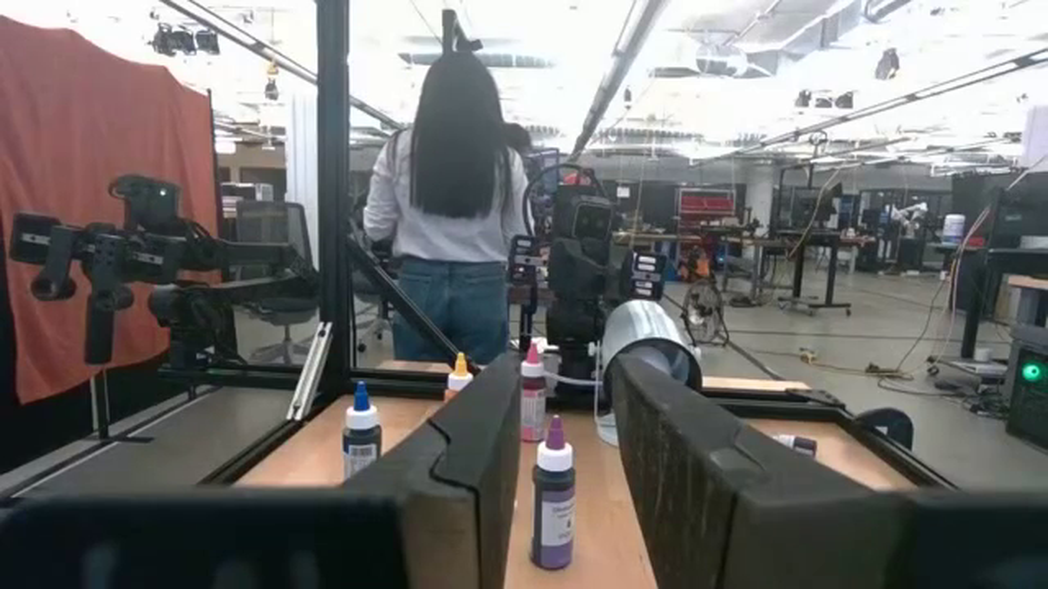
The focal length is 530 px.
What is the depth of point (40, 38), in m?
2.07
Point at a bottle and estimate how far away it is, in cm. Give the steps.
Pixel: (554, 468)
Edges: (534, 492), (573, 492)
Apparent span = 573 - 534 = 39 px
Actual span ~ 3.1 cm
Depth = focal length * actual span / apparent span = 530 * 3.1 / 39 = 42.1 cm
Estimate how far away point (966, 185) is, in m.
4.15
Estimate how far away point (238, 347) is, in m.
0.94
